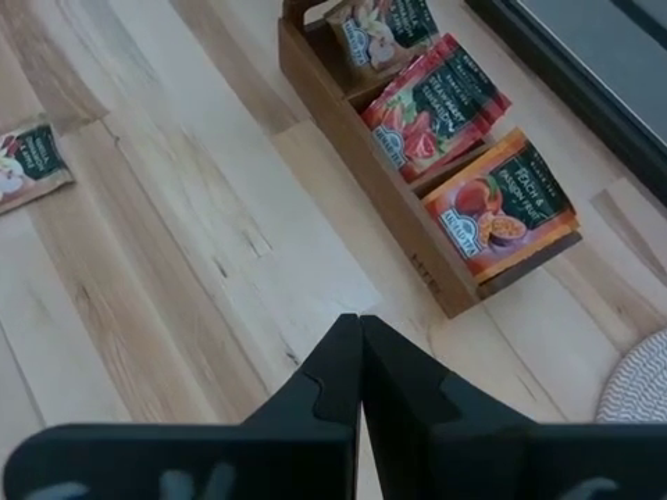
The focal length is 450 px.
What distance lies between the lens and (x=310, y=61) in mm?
316

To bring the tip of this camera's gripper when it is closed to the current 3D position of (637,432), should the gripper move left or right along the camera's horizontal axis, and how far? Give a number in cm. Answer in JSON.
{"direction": "right", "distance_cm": 1.8}

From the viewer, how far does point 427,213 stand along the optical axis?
0.925ft

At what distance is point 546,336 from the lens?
311 mm

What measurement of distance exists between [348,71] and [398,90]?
0.063 metres

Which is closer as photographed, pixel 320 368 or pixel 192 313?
pixel 320 368

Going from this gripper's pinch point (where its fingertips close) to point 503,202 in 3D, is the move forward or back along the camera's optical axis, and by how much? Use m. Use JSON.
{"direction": "forward", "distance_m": 0.164}

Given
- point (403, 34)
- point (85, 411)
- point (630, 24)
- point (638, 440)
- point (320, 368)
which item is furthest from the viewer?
point (630, 24)

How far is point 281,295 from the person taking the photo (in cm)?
30.4

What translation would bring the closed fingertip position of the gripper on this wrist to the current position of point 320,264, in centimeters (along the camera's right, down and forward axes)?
(-1.6, -0.9, 20.5)

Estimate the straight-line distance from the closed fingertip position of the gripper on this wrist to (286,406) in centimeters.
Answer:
4.9

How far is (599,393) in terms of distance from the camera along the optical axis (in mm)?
301

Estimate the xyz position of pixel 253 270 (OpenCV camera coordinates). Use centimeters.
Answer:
(-5.5, 1.4, 30.8)

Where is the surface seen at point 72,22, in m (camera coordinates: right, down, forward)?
(-0.218, -0.190, 0.367)

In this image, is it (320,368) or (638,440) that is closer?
(638,440)

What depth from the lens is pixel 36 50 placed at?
0.355 metres

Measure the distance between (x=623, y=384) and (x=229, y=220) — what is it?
285mm

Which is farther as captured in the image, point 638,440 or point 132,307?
point 132,307

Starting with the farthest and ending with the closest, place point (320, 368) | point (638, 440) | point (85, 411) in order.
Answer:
point (85, 411), point (320, 368), point (638, 440)

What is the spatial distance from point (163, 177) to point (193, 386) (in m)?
0.152

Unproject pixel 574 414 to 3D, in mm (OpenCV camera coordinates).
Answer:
(156, 107, 295)

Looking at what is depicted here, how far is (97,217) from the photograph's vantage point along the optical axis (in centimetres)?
31.1

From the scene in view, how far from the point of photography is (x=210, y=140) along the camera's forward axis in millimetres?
340

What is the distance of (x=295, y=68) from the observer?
0.342m

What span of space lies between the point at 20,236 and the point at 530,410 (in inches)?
14.20

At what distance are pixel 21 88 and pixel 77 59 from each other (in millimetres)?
48

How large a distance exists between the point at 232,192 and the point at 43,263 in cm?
13.6
